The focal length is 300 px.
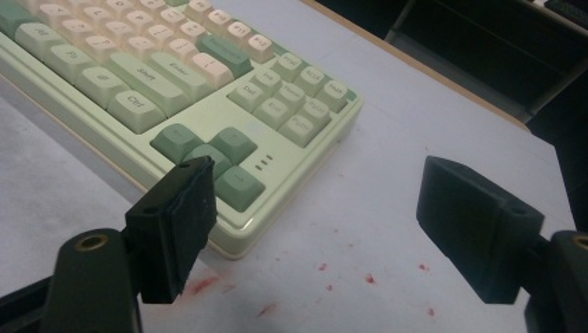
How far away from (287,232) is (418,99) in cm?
24.8

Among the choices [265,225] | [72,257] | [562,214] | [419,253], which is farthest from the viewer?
[562,214]

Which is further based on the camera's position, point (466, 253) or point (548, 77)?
point (548, 77)

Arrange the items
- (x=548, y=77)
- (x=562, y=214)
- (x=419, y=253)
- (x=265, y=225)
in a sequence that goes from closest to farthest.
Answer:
(x=265, y=225), (x=419, y=253), (x=562, y=214), (x=548, y=77)

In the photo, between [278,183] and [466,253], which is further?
[278,183]

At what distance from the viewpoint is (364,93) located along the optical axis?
301 millimetres

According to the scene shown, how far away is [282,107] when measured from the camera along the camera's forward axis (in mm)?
183

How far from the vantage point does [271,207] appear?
0.146 metres

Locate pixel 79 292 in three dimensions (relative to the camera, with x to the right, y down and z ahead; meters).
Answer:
(-0.037, 0.021, 0.051)

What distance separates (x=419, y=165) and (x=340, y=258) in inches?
5.02

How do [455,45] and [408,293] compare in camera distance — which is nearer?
[408,293]

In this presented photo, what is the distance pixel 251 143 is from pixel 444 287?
0.460 feet

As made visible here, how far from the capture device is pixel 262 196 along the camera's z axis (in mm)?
147

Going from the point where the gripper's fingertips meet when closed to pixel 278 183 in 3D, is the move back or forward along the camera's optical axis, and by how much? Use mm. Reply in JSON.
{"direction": "forward", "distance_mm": 42}

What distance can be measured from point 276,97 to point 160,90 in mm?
68

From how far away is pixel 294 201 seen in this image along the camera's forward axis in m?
0.181

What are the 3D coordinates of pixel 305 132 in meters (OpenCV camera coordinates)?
(0.007, -0.020, 0.176)

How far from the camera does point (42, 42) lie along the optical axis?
0.519ft

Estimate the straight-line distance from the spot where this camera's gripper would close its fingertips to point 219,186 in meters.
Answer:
0.050

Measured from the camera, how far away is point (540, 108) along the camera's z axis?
131.2 centimetres

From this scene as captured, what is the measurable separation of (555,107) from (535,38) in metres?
0.310

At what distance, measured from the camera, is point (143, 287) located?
2.67 inches

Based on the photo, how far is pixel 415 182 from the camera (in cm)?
23.4

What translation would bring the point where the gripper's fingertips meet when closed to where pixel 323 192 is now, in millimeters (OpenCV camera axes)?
(11, 10, 82)

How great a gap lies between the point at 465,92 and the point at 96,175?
44.2cm

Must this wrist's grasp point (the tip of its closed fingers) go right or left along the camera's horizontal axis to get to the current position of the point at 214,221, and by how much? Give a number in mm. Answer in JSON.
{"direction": "left", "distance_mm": 36}

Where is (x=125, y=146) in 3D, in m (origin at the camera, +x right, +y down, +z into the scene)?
(-0.081, -0.010, 0.144)
